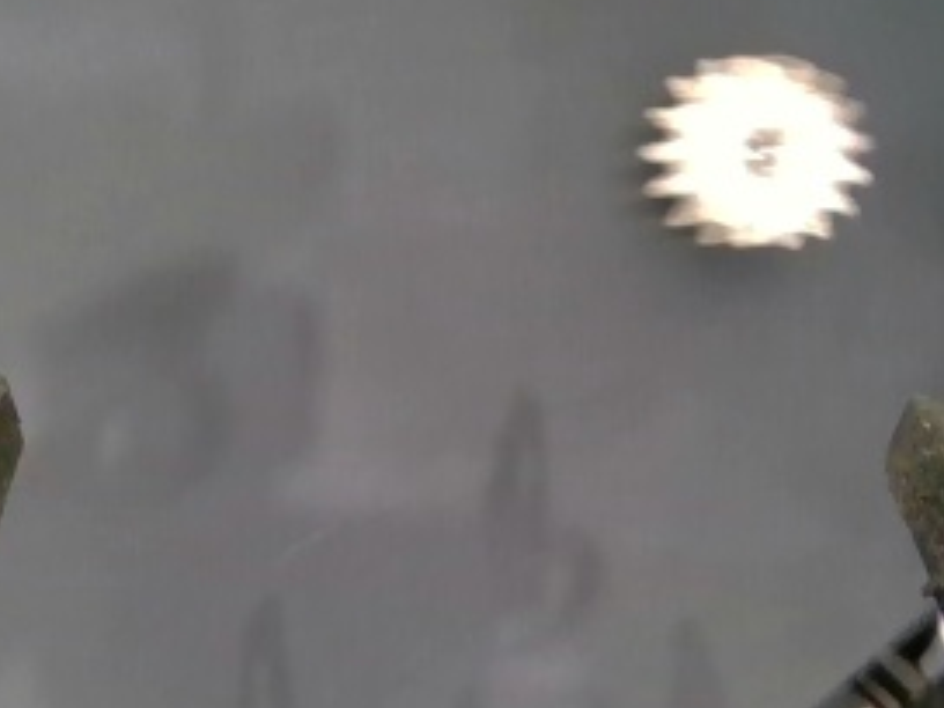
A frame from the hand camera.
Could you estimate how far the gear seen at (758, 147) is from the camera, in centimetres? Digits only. 25.6
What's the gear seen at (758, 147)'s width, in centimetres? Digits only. 4.8
